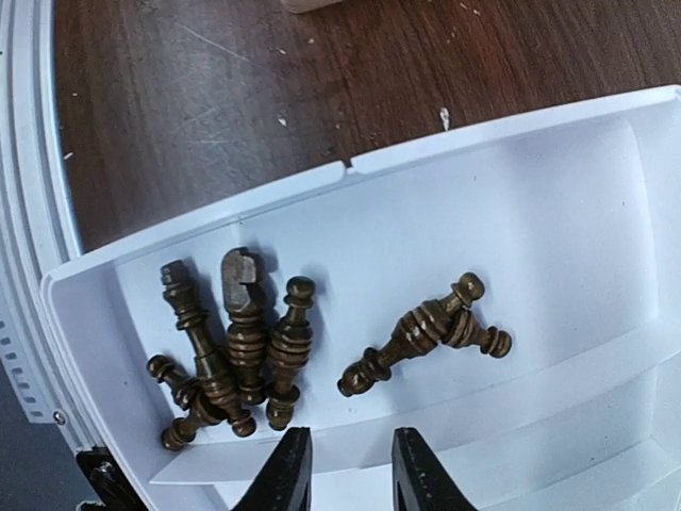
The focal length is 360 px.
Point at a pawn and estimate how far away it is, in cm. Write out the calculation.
Location: (289, 348)
Edge pixels: (268, 348), (308, 357)
Apparent size = √((308 - 268)² + (357 - 348)²) = 41 px
Real size ≈ 1.5 cm
Depth = focal length × real size / apparent size = 360 × 1.5 / 41 = 13.2 cm
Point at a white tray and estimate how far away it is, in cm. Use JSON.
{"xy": [554, 201], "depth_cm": 12.8}
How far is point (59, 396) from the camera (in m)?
0.165
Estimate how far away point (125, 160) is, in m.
0.143
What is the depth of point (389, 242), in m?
0.135
